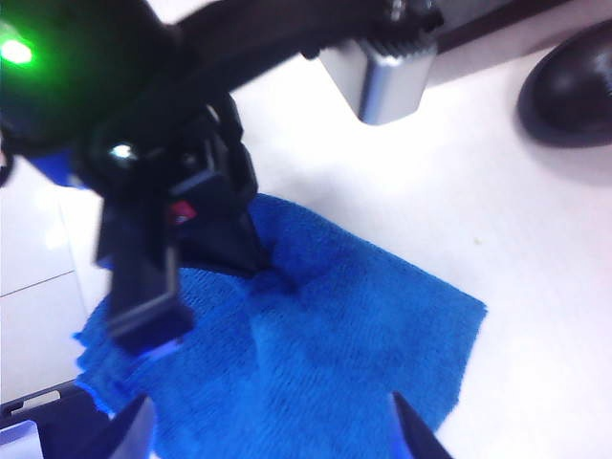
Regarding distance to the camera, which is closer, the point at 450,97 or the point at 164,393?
the point at 164,393

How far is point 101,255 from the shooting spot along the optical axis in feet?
0.336

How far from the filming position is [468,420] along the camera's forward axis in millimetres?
214

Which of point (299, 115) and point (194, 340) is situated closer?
point (194, 340)

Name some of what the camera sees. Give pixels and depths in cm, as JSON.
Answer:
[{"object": "black computer mouse", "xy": [573, 87], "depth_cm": 21.0}]

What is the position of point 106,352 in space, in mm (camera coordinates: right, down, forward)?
(-97, 59, 206)

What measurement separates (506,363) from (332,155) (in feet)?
0.458

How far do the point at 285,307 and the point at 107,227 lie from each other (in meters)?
0.106

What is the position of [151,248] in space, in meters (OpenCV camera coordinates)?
(-0.036, 0.005, 0.098)

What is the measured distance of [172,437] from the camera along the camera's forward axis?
0.193m

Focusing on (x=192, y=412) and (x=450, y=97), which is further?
(x=450, y=97)

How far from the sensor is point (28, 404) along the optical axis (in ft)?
0.720

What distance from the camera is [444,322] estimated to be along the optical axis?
196 mm

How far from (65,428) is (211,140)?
0.180m

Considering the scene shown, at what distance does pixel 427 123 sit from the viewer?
0.241m

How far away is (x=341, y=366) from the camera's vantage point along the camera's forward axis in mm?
190

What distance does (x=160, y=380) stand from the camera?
0.200 meters

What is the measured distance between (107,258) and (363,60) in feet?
0.277
